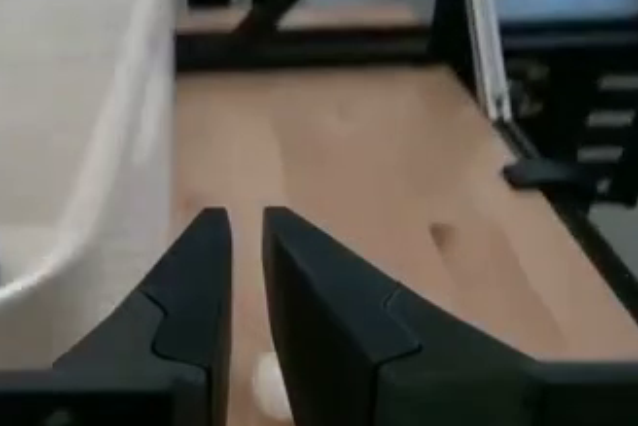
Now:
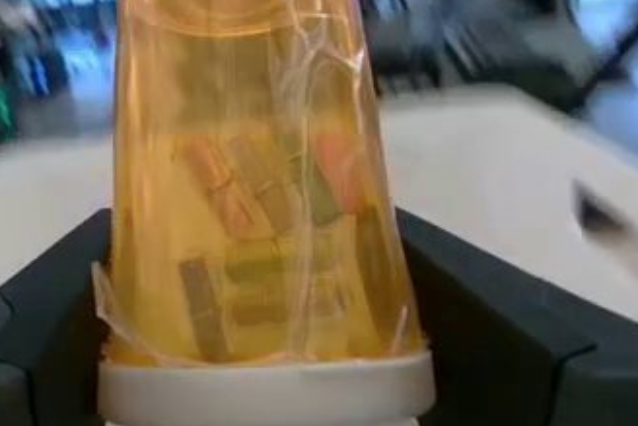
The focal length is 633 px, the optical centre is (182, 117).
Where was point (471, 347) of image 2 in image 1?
on the gripper
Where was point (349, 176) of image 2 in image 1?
moved
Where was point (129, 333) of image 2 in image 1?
moved
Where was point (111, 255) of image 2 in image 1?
on the gripper
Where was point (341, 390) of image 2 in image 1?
moved
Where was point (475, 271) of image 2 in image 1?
on the gripper
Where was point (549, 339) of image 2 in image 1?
on the gripper
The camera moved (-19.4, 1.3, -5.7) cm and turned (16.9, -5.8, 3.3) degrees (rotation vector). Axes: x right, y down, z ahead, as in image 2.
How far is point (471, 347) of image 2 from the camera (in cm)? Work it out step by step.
Same point in image 1: it moves with the camera, so can't triangulate
Estimated depth ≈ 7.3 cm
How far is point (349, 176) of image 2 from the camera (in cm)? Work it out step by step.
Same point in image 1: it moved, so can't triangulate
Estimated depth ≈ 8.5 cm
